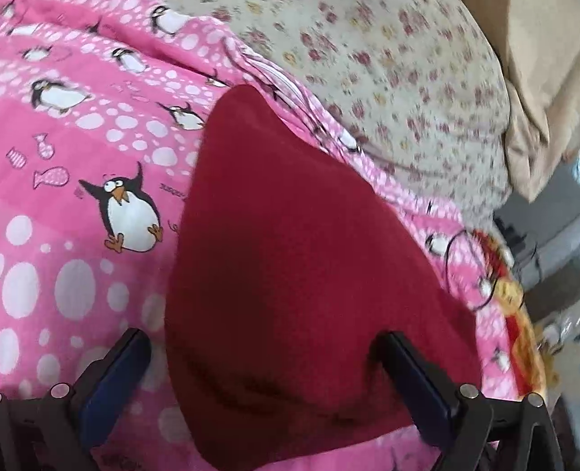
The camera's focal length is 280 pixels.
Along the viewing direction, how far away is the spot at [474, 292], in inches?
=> 15.7 inches
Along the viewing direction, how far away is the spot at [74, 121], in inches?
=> 5.0 inches
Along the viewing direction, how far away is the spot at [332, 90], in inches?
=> 15.1 inches
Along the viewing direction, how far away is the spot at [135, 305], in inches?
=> 3.9 inches
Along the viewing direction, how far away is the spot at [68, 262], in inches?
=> 3.4 inches
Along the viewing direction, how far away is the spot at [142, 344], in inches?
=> 3.4 inches
